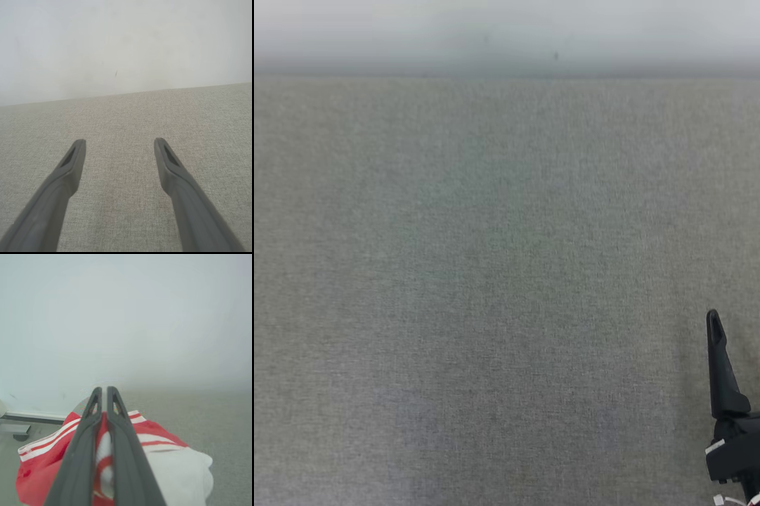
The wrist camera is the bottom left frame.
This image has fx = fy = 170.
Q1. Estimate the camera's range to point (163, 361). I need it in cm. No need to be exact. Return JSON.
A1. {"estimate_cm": 50}

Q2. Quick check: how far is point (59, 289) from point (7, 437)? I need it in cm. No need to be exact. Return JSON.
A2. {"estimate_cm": 72}

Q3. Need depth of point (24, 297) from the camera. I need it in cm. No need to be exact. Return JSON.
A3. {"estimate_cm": 43}

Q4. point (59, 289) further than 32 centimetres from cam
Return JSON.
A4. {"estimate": true}

